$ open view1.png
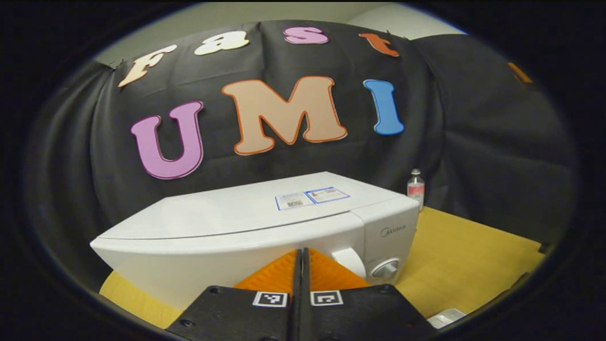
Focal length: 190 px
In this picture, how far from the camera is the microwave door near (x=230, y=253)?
About 11.9 cm.

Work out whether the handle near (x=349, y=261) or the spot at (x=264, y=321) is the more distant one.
The handle near (x=349, y=261).

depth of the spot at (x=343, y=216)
About 15.7 cm.

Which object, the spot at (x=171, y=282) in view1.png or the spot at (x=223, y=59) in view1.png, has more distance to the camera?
The spot at (x=223, y=59) in view1.png.

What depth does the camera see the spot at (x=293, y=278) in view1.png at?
About 8.6 cm.

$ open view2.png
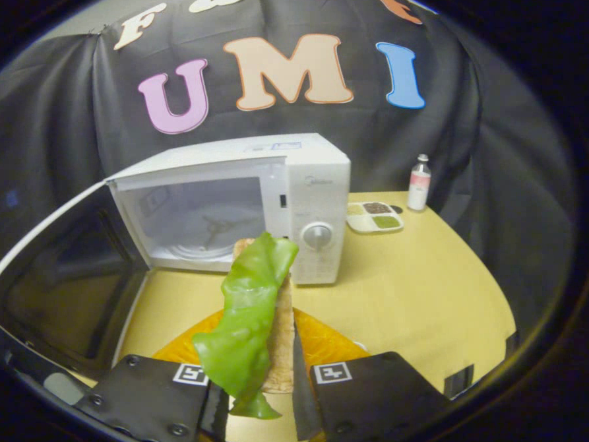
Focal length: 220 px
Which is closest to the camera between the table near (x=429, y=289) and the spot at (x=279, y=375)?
The spot at (x=279, y=375).

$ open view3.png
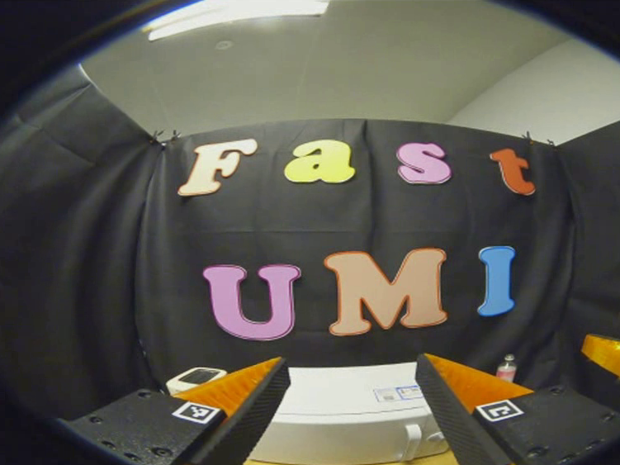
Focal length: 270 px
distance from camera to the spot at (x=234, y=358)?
About 68.5 cm.

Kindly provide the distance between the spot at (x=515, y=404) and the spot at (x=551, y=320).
About 87.5 cm.

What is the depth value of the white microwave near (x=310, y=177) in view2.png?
About 25.8 cm.

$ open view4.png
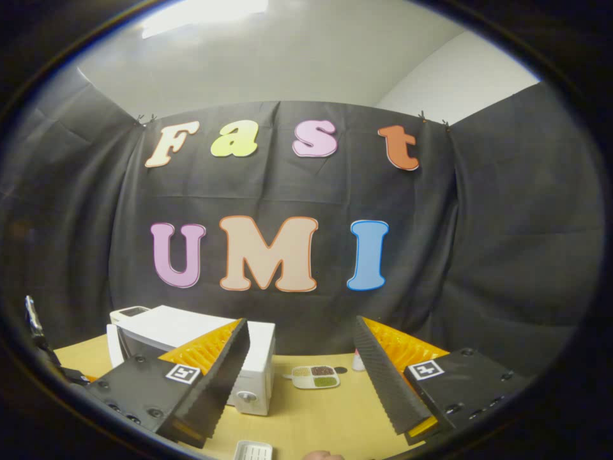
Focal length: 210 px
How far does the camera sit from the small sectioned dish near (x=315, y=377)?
About 52.9 cm.

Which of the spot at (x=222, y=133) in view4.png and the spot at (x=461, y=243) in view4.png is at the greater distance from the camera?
The spot at (x=222, y=133) in view4.png.

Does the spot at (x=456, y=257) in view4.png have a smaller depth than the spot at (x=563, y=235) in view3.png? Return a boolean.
False

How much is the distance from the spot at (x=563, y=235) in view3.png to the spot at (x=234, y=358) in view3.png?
About 111.5 cm.

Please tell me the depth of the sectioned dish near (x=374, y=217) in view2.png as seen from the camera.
About 57.4 cm.

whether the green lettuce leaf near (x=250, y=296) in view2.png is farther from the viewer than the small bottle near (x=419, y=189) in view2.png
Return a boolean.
False

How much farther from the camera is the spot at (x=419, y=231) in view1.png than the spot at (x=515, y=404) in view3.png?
38.5 cm.

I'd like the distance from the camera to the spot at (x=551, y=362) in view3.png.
About 47.0 cm.

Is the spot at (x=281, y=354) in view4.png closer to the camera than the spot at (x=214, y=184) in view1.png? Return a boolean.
False

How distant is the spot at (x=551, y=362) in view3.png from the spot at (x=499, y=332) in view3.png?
About 27.7 cm.

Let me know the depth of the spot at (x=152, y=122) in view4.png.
About 77.9 cm.

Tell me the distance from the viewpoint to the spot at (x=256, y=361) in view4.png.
About 33.2 cm.

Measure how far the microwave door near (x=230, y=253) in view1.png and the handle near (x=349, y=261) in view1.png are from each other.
About 9.6 cm.

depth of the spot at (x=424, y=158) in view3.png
About 75.8 cm.

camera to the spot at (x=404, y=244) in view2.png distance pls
About 47.9 cm.

